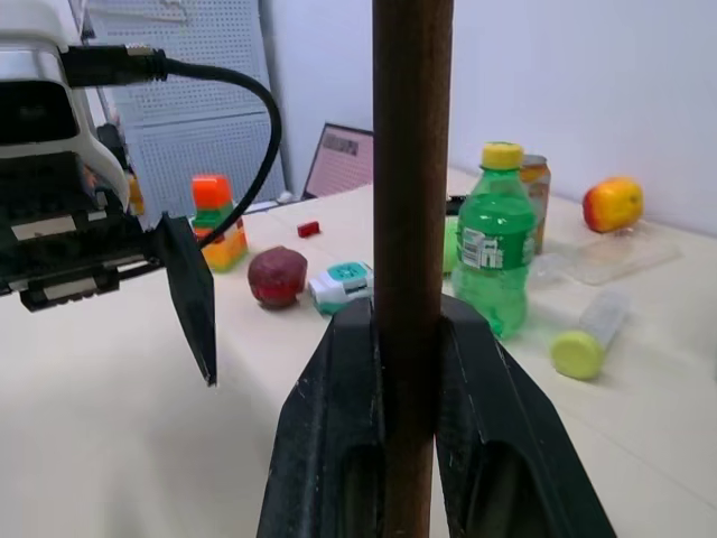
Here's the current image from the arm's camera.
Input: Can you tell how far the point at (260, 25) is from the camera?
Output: 138.3 cm
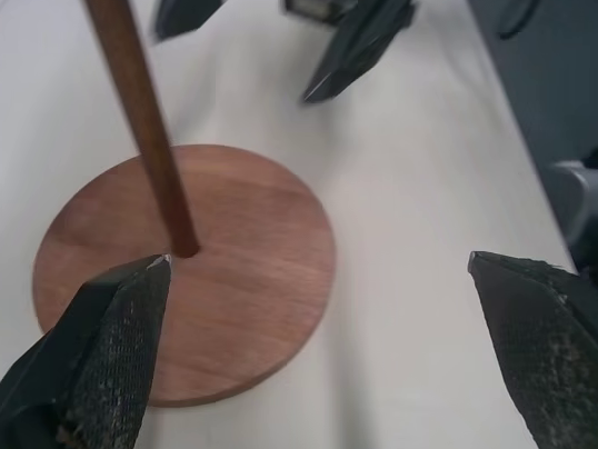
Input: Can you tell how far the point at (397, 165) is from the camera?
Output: 26.2 cm
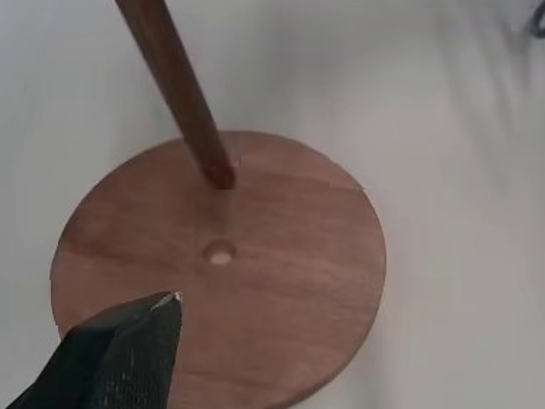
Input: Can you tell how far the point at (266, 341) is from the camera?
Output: 21.8 cm
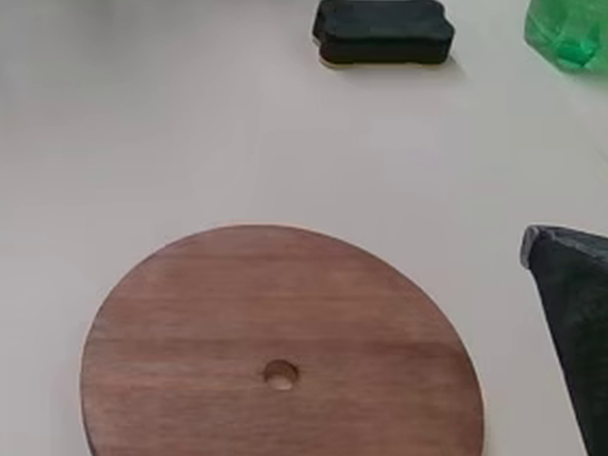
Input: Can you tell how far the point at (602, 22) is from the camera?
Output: 46.7 cm
